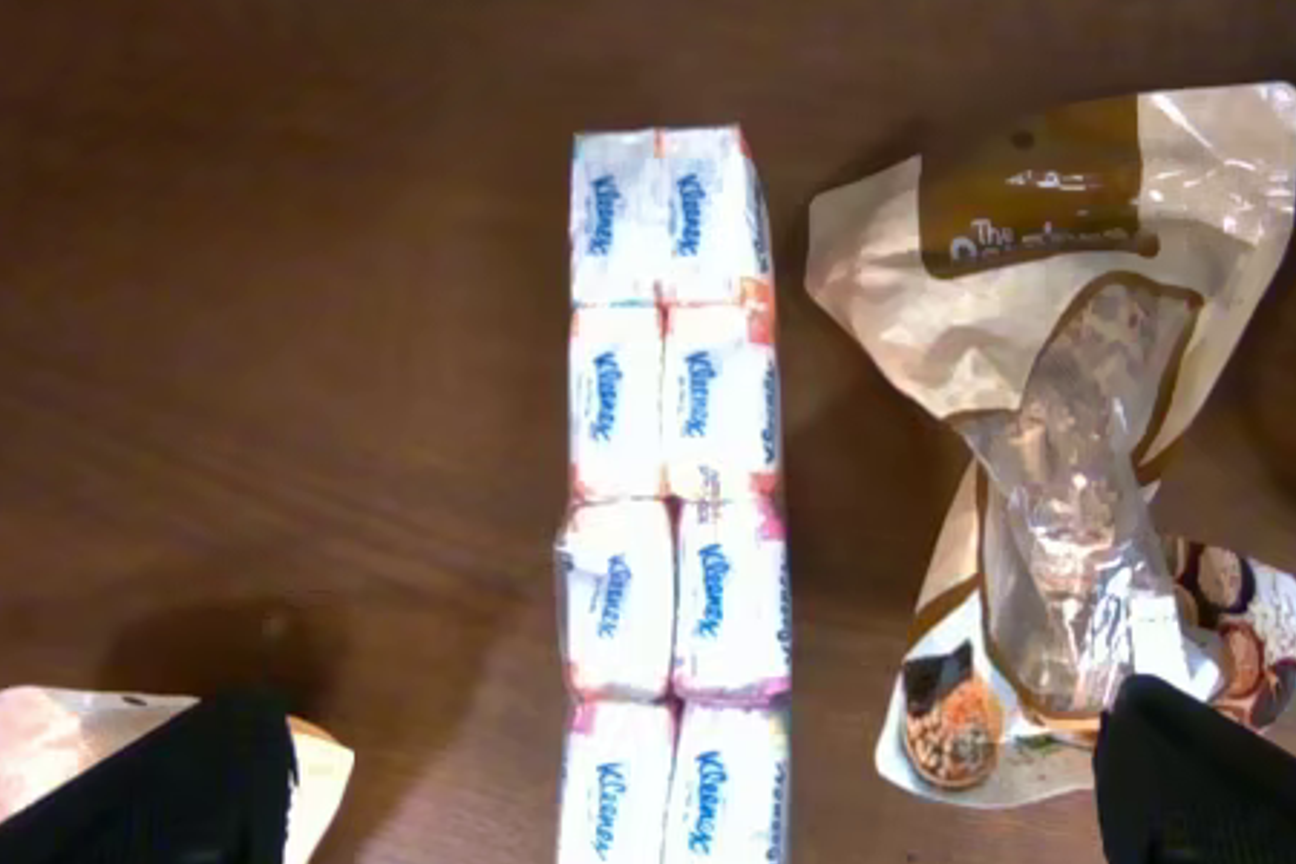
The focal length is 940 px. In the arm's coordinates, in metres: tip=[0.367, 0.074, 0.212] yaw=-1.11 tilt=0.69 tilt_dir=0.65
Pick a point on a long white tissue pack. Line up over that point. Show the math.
Long white tissue pack: at (669, 516)
Going straight down, the gripper lands at: (824, 649)
Gap right in the picture ≈ -0.038 m
Gap up in the picture ≈ 0.038 m
Picture right, in the arm's axes = (cos(yaw), sin(yaw)) = (cos(-1.11), sin(-1.11)) = (0.445, -0.896)
Picture up, in the arm's axes = (-sin(yaw), cos(yaw)) = (0.896, 0.445)
Move = gap right × picture right + gap up × picture up = -0.038 × (0.445, -0.896) + 0.038 × (0.896, 0.445) = (0.017, 0.051) m
New position = tip + move = (0.367, 0.074) + (0.017, 0.051) = (0.384, 0.125) m
Length of the move = √(0.017² + 0.051²) = 0.054 m
Lined up before moving (within 0.02 m)? 0.054 ≥ 0.02, so no
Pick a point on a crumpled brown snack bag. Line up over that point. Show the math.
Crumpled brown snack bag: at (1069, 462)
Going straight down, the gripper lands at: (824, 649)
Gap right in the picture ≈ 0.071 m
Gap up in the picture ≈ 0.052 m
Picture right, in the arm's axes = (cos(yaw), sin(yaw)) = (cos(-1.11), sin(-1.11)) = (0.445, -0.896)
Picture up, in the arm's axes = (-sin(yaw), cos(yaw)) = (0.896, 0.445)
Move = gap right × picture right + gap up × picture up = 0.071 × (0.445, -0.896) + 0.052 × (0.896, 0.445) = (0.078, -0.040) m
New position = tip + move = (0.367, 0.074) + (0.078, -0.040) = (0.445, 0.034) m
Length of the move = √(0.078² + (-0.040)²) = 0.088 m
Lined up before moving (within 0.02 m)? 0.088 ≥ 0.02, so no
